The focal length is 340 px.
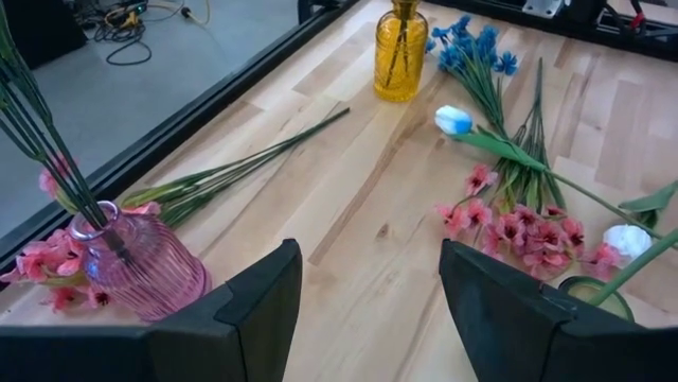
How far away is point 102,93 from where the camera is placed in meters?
1.909

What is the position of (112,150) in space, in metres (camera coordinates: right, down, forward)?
(-1.111, -0.213, 1.649)

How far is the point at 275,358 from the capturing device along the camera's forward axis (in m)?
0.079

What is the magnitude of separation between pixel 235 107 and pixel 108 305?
0.285 metres

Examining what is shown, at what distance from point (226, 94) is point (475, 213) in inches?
14.13

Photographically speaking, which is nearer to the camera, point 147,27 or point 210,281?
point 210,281

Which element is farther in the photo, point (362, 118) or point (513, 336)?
point (362, 118)

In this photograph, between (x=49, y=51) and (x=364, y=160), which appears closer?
(x=364, y=160)

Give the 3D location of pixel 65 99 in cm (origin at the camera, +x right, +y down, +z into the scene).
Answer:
(-154.0, -52.7, 188.6)

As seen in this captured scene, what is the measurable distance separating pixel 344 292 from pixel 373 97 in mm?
283

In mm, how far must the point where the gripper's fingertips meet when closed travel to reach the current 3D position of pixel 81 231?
208

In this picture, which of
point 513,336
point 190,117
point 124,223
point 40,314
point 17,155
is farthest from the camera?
point 17,155

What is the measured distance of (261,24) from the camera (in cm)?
229.2

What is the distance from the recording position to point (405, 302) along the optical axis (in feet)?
1.013

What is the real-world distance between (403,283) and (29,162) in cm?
201.1

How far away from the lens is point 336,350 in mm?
287

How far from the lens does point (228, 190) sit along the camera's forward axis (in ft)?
1.285

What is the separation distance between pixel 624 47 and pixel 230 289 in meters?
0.690

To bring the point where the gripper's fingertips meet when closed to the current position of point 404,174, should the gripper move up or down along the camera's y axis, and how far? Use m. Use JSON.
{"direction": "up", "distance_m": 0.042}

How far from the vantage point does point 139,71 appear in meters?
2.022

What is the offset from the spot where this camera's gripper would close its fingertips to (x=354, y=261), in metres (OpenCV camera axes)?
(0.002, 0.047, 0.225)

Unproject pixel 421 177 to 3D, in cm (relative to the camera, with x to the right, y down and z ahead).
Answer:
(9.1, -1.9, 39.3)

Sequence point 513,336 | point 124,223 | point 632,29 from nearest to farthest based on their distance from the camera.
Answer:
point 513,336 < point 124,223 < point 632,29

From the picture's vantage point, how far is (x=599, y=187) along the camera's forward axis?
0.375m

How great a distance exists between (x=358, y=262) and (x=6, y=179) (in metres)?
1.957

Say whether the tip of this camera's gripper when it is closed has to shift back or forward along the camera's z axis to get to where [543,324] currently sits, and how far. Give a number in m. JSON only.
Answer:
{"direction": "back", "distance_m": 0.050}

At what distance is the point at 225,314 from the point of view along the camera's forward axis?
61 mm
